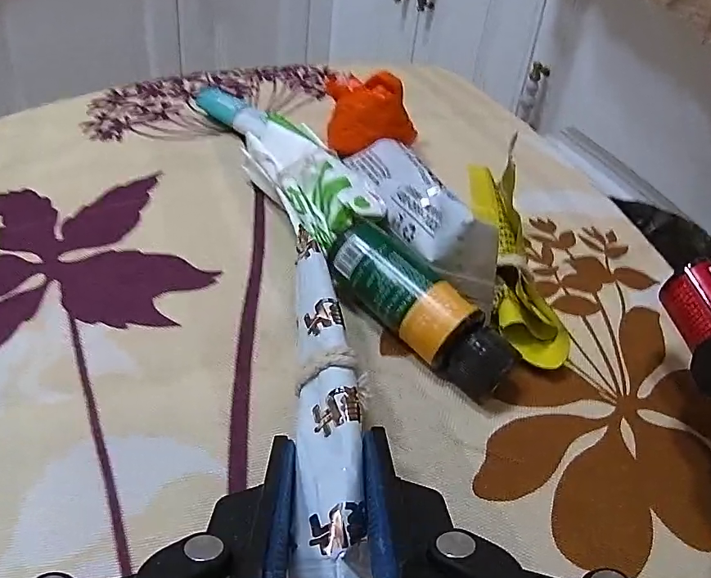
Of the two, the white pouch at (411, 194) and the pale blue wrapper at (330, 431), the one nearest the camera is the pale blue wrapper.
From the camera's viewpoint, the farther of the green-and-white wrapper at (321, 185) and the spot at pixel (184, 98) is the spot at pixel (184, 98).
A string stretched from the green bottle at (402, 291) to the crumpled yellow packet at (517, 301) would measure forty-one millimetres.
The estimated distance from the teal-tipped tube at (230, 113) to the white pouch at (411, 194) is one hundred twenty-three millimetres.
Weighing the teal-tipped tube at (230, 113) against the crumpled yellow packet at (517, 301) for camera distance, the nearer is the crumpled yellow packet.
